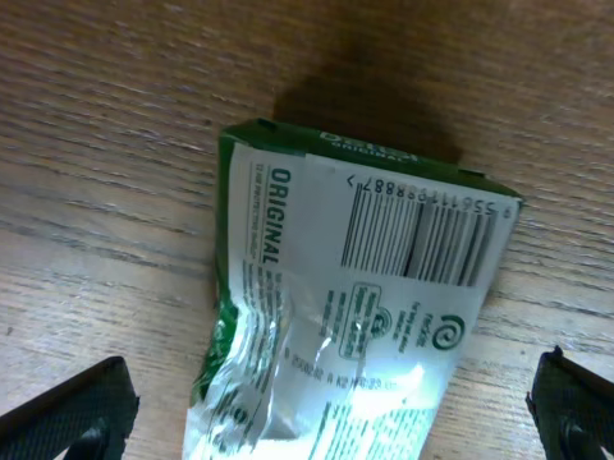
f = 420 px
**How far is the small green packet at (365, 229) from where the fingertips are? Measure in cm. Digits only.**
4.3

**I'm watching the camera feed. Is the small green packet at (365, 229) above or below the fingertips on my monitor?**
above

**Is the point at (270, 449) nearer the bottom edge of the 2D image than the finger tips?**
yes

